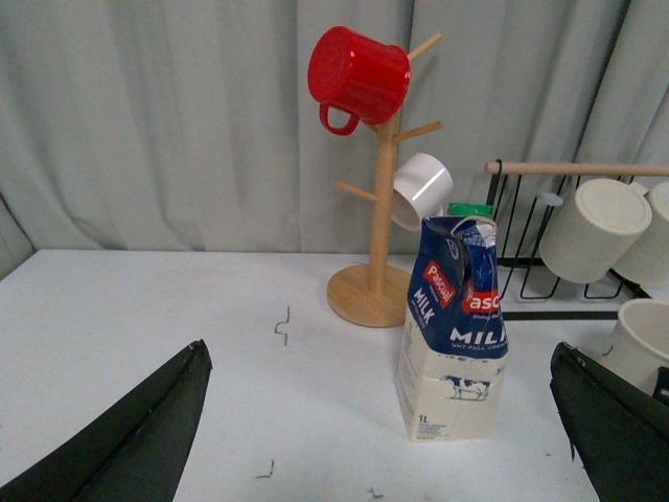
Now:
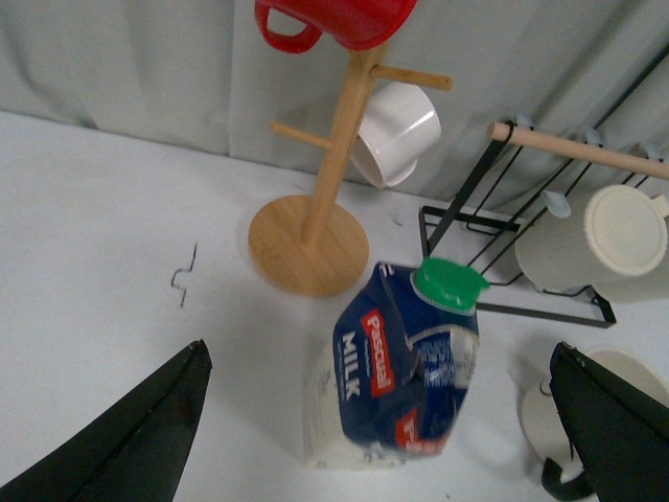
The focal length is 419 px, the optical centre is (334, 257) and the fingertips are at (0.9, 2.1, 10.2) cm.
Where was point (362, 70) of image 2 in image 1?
[387, 139]
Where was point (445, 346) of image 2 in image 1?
[475, 229]
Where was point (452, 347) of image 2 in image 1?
[479, 229]
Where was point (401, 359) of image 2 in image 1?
[454, 267]
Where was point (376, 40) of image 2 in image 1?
[391, 111]
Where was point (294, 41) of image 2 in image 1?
[343, 129]
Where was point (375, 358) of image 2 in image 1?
[439, 289]
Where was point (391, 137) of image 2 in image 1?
[419, 188]
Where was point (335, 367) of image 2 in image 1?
[413, 316]
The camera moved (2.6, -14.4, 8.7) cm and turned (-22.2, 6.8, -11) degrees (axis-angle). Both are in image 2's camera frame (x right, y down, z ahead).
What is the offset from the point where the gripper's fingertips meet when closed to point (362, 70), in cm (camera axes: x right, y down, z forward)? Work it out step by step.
Same point in image 1: (387, 139)
Lens distortion: small
Without the rotation = (387, 139) rotated by (22.2, -6.8, 11) degrees = (386, -54)
Disparity in y = -54 - 70 = -124 px
Pixels from centre = -54 - 257 = -311 px
Depth = (focal length × move down - pixels from centre × move ahead) / disparity = (419 × (-14.4) - (-311) × 8.7) / (-124) = (-6033.6 - (-2705.7)) / (-124) = -3327.9 / (-124) = 26.8 cm
Right of the camera = (x - centre x) × depth / focal length = (362 - 334) × 26.8 / 419 = 1.8 cm
Down from the camera = (y - centre y) × depth / focal length = (70 - 257) × 26.8 / 419 = -12.0 cm
Offset = (right, down, depth) - fingertips = (1.8, -12.0, 26.8) - (0.9, 2.1, 10.2) = (0.9, -14.1, 16.6) cm
Between the fingers? no
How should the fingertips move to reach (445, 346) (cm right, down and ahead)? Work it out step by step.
Same point in image 1: (475, 229)
Lens distortion: small
Without the rotation = (475, 229) rotated by (22.2, -6.8, 11) degrees = (451, 84)
Disparity in y = 84 - 346 = -262 px
Pixels from centre = 84 - 257 = -173 px
Depth = (focal length × move down - pixels from centre × move ahead) / disparity = (419 × (-14.4) - (-173) × 8.7) / (-262) = (-6033.6 - (-1505.1)) / (-262) = -4528.5 / (-262) = 17.3 cm
Right of the camera = (x - centre x) × depth / focal length = (445 - 334) × 17.3 / 419 = 4.6 cm
Down from the camera = (y - centre y) × depth / focal length = (346 - 257) × 17.3 / 419 = 3.7 cm
Offset = (right, down, depth) - fingertips = (4.6, 3.7, 17.3) - (0.9, 2.1, 10.2) = (3.7, 1.6, 7.1) cm
Between the fingers? no
